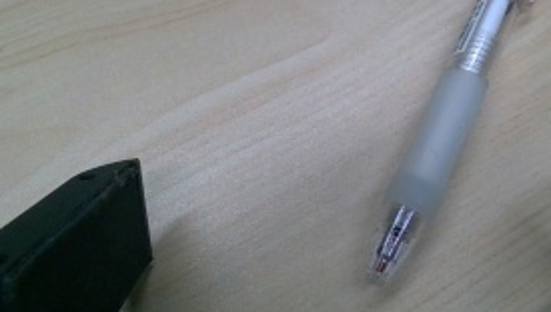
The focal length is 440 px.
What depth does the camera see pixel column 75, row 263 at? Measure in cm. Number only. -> 6.7
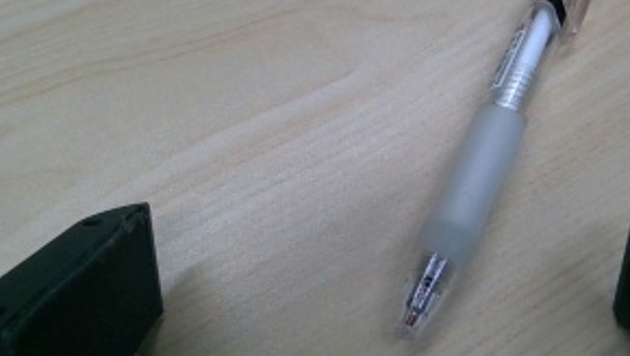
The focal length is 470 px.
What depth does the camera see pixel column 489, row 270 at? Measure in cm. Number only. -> 9.7
